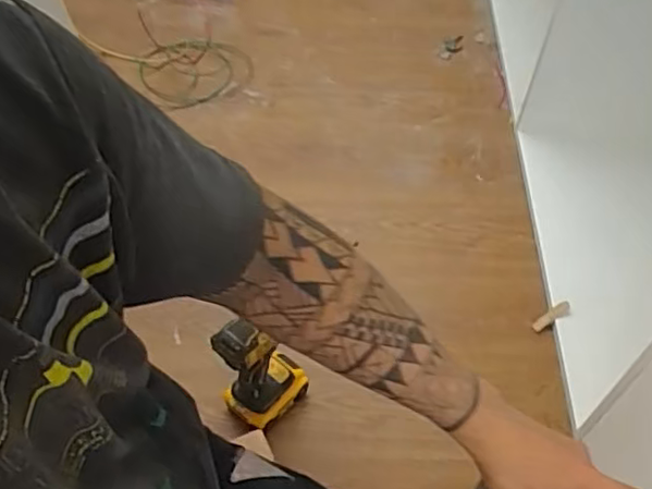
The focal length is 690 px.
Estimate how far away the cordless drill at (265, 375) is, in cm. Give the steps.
Endpoints: (211, 336), (289, 411)
Actual size ≈ 15.1 cm
Size in pixels = sqrt((289 - 211)^2 + (411 - 336)^2) = 108 px
Depth = focal length * actual size / size in pixels = 690 * 15.1 / 108 = 96.5 cm
